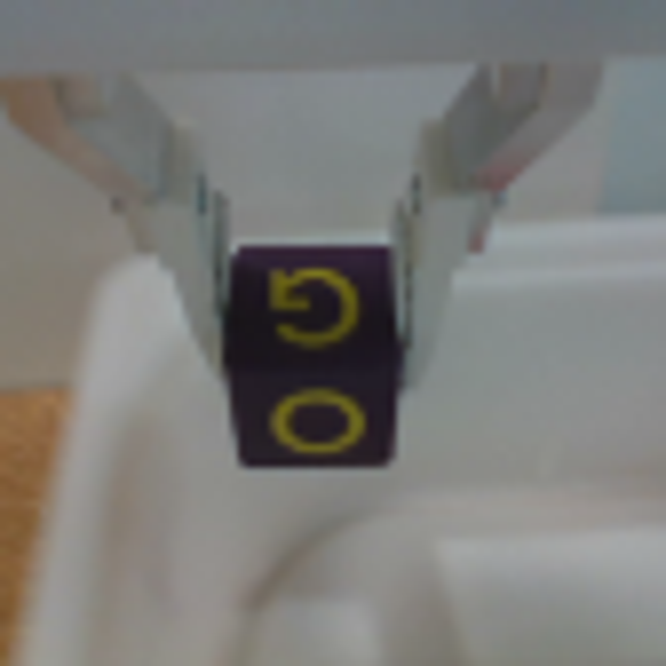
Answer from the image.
Operator: Any idea how far the spot at (x=233, y=582) is from the spot at (x=162, y=360), in cm? Roughly is fine. Number only.
Robot: 9
Operator: Now find how far the spot at (x=344, y=606) is from the spot at (x=43, y=368). Give it in cm. Roughly is fine. Number only.
Robot: 17
Operator: The spot at (x=233, y=582) is how far from the camera, in cm? Roughly is fine. Number only.
Robot: 28
Operator: How far back from the lens is the spot at (x=162, y=360), in cm? Roughly is fine. Number only.
Robot: 24
Operator: What's the camera-distance offset of the spot at (x=43, y=368) beyond the spot at (x=344, y=606), in cm? Roughly is fine. Number only.
Robot: 9
